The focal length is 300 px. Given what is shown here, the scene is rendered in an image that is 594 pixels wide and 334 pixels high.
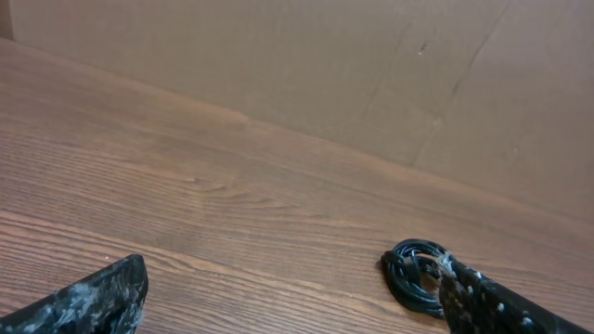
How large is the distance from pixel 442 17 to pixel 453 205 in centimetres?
33.9

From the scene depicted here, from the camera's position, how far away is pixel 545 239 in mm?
571

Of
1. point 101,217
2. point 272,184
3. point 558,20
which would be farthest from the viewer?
point 558,20

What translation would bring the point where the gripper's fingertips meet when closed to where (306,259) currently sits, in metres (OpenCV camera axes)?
(0.011, 0.067, 0.237)

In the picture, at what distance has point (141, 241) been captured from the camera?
28.3 centimetres

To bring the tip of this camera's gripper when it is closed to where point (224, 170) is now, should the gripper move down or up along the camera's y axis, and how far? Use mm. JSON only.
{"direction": "up", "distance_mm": 30}

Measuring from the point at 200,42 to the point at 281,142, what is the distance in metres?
0.23

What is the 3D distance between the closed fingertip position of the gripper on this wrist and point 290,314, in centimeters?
20.1

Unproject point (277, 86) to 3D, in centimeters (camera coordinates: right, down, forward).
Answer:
(-4.1, -15.7, 58.4)

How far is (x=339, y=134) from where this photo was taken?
2.071 ft

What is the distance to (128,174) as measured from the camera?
0.35 meters

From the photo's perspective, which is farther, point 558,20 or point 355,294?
point 558,20

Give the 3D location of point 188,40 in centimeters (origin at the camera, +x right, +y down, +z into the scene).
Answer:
(-19.8, -23.1, 54.4)

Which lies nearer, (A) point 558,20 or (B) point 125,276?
(B) point 125,276

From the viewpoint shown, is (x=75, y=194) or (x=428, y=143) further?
(x=428, y=143)

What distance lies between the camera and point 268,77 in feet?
1.89

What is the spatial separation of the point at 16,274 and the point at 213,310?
0.490 ft

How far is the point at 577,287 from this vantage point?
0.47 meters

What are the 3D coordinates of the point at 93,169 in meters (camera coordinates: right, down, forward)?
(-0.234, 0.002, 0.342)

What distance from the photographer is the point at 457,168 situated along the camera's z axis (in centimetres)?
66.9

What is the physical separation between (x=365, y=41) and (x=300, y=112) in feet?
0.59

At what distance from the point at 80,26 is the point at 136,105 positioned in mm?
199

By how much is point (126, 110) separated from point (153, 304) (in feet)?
1.13

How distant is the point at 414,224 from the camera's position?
1.531ft

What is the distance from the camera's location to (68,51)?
0.56m

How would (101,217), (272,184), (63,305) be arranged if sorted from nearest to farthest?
1. (63,305)
2. (101,217)
3. (272,184)

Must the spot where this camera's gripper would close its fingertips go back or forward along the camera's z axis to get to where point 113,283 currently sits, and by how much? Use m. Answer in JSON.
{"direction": "back", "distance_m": 0.017}
